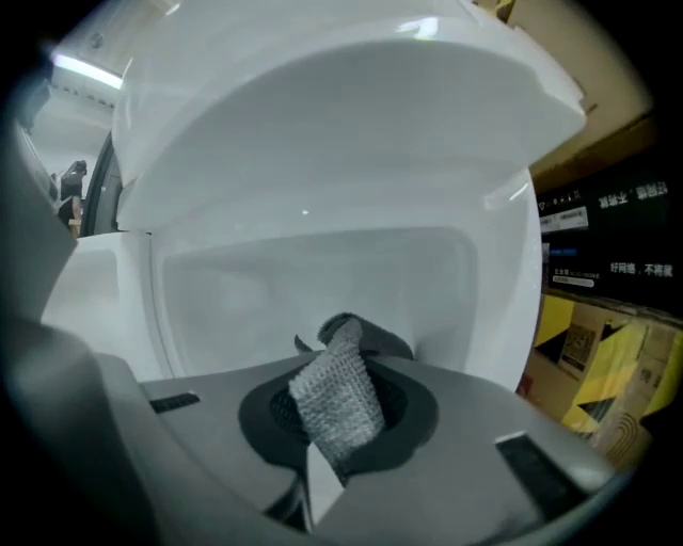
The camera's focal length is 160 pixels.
Find the distance between the grey cloth located at column 335, row 397 and the camera. Report lengths in centimetres. 6.7 centimeters, roughly.
In the actual world, point column 331, row 382 is how far from point column 300, row 365? Report lengths in centimetres. Roughly 1.9 centimeters in a straight line.
Determine whether point column 300, row 365 is positioned at a distance of less than 4 centimeters from the camera. Answer yes or no. no
How far off is point column 332, row 383 from whoever took this picture? Report lengths in centimetres. Point column 332, row 383 sits about 6.9 centimeters away.
From where this photo was taken, how far away is point column 305, row 391? Report lengths in centimetres. Roughly 6.1 centimeters.
